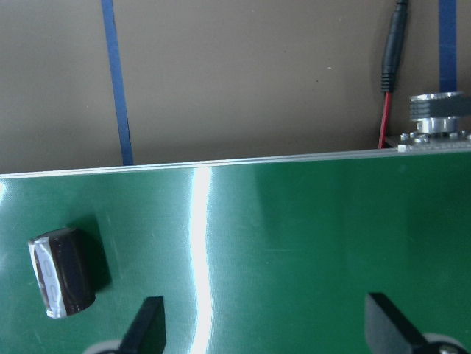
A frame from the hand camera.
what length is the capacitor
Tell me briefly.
Approximately 57 mm.
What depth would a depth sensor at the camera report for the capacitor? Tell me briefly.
Roughly 220 mm.
